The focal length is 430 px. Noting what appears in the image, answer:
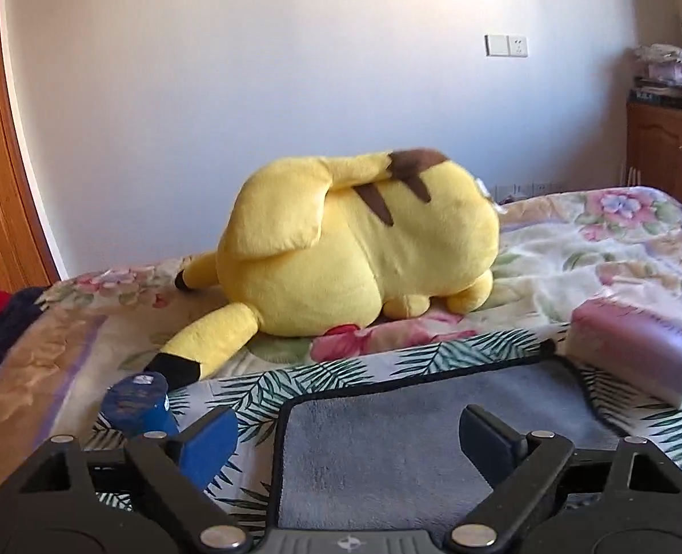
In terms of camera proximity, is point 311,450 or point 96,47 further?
point 96,47

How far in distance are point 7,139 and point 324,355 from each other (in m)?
1.60

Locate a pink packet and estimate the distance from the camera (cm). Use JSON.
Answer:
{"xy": [632, 346], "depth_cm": 33.9}

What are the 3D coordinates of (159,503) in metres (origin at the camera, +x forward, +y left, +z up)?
(0.068, 0.035, -0.042)

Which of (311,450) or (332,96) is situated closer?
(311,450)

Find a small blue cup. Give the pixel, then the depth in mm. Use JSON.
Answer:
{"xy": [139, 400], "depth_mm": 338}

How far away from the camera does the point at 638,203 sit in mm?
774

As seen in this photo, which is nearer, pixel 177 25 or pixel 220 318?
pixel 220 318

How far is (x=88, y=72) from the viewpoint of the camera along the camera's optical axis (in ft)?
4.09

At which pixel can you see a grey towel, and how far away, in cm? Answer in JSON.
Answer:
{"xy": [404, 432], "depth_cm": 34.2}

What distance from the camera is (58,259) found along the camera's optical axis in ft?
5.00

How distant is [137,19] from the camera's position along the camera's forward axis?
1188 millimetres

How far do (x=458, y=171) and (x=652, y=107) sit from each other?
1368mm

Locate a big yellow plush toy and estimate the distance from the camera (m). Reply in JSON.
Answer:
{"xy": [358, 254], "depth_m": 0.526}

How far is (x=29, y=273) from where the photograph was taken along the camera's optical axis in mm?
1331

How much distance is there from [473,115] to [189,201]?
1095mm

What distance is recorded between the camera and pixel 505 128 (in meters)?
1.45

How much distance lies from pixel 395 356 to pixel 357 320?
9.7 centimetres

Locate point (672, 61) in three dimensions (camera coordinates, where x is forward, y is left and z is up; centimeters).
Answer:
(106.9, -122.0, 84.6)

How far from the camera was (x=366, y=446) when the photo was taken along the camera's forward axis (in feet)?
1.10

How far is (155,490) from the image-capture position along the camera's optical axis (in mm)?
69
